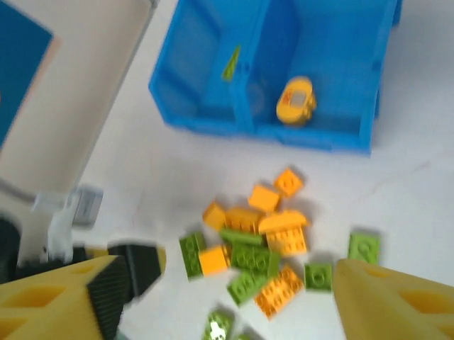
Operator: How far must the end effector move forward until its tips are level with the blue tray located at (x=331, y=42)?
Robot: 38.6 cm
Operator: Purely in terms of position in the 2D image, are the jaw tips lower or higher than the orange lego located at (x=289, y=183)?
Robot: lower
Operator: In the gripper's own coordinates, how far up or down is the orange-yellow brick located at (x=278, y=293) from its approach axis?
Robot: 21.8 cm down
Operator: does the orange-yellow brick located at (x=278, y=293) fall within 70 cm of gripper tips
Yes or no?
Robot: yes
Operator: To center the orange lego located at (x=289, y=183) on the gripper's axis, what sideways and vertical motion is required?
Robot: 8.3 cm right / 11.6 cm down
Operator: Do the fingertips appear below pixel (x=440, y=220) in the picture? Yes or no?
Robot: yes
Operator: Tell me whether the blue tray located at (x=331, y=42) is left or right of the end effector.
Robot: right
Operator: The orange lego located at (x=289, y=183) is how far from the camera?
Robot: 38.2 cm
